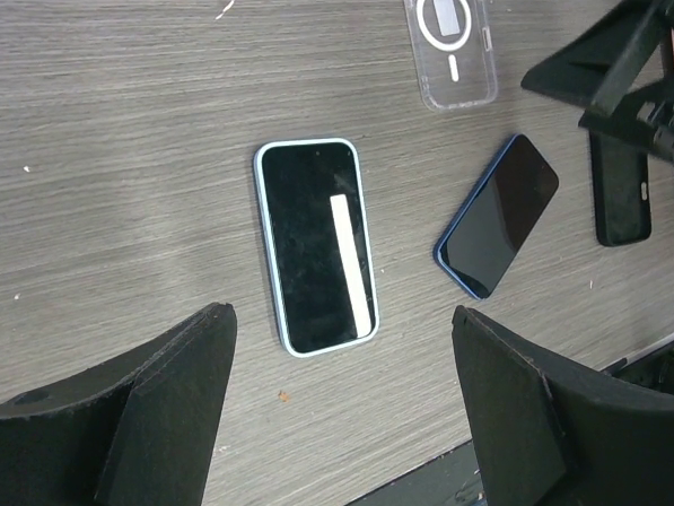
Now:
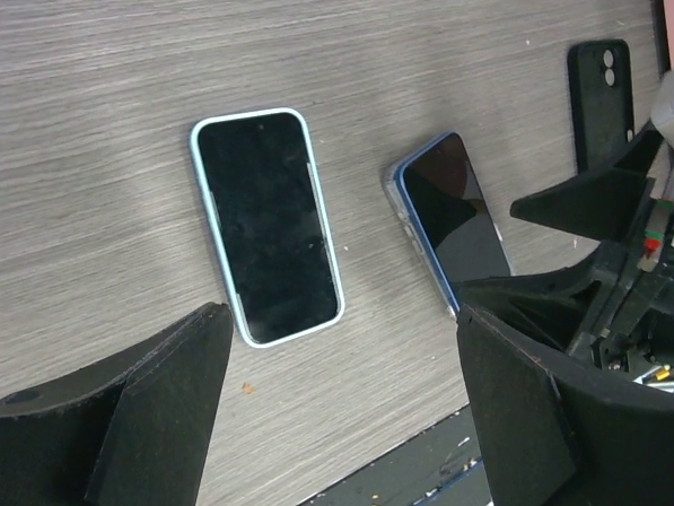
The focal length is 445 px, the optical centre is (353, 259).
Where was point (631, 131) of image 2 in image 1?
[645, 183]
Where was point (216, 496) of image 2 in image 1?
[243, 501]
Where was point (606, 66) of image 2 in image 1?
hidden
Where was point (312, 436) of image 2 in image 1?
[338, 449]
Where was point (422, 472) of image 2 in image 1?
[439, 497]
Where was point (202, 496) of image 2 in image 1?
[230, 500]
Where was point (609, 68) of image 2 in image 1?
hidden
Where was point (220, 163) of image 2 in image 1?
[280, 182]
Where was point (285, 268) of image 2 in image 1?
[328, 283]
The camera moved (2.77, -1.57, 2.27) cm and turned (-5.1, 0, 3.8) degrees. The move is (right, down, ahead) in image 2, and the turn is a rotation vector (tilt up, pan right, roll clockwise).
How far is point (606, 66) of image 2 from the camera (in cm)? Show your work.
In image 1: hidden, so can't triangulate
Depth by eye ≈ 42.7 cm
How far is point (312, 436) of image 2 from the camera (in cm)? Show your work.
In image 1: (338, 449)
Lens distortion: small
With the camera's turn undone = (338, 449) rotated by (5.1, 0, -3.8) degrees = (349, 404)
Parallax in x = 349 − 312 = 37 px
Pixels from centre = 349 − 353 = -4 px
Depth = (focal length × move right − pixels from centre × move ahead) / parallax = (445 × 2.77 − (-4) × 2.27) / 37 = (1232.65 − (-9.08)) / 37 = 1241.73 / 37 = 33.6 cm
